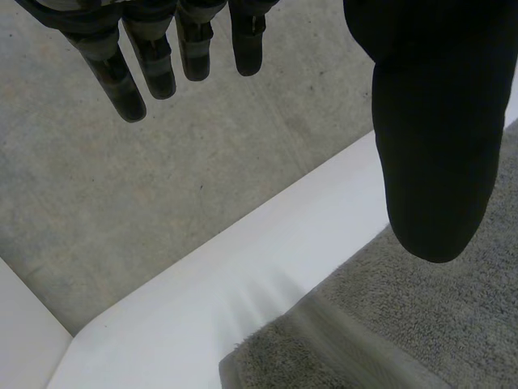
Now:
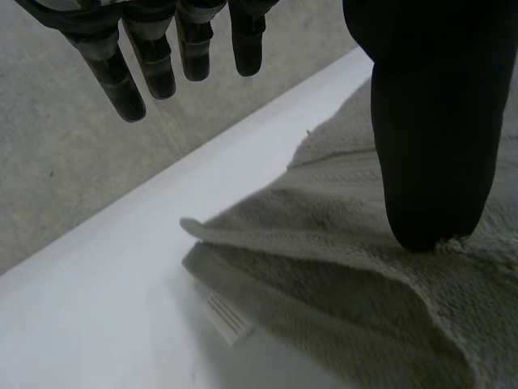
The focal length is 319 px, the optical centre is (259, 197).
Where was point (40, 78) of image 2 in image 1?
[198, 106]
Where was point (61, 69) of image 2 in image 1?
[214, 97]
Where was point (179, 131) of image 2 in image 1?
[305, 149]
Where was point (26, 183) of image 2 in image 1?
[182, 195]
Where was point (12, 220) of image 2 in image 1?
[170, 226]
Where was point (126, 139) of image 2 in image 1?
[261, 157]
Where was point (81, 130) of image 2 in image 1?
[226, 149]
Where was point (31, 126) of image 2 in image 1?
[189, 146]
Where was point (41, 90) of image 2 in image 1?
[198, 116]
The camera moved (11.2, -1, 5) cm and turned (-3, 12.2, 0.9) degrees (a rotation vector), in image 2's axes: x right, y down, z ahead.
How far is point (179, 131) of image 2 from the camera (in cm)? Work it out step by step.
In image 1: (305, 149)
Lens distortion: small
With the camera's turn undone = (305, 149) rotated by (3, -12.2, -0.9) degrees = (236, 132)
Parallax in x = 236 - 179 = 57 px
Pixels from centre = 236 - 259 = -23 px
Depth = (focal length · move right - pixels from centre · move ahead) / parallax = (319 · 11.2 - (-23) · 5) / 57 = (3572.8 - (-115)) / 57 = 3687.8 / 57 = 64.7 cm
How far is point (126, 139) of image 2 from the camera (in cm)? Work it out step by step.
In image 1: (261, 157)
Lens distortion: small
With the camera's turn undone = (261, 157) rotated by (3, -12.2, -0.9) degrees = (191, 139)
Parallax in x = 191 - 126 = 65 px
Pixels from centre = 191 - 259 = -68 px
Depth = (focal length · move right - pixels from centre · move ahead) / parallax = (319 · 11.2 - (-68) · 5) / 65 = (3572.8 - (-340)) / 65 = 3912.8 / 65 = 60.2 cm
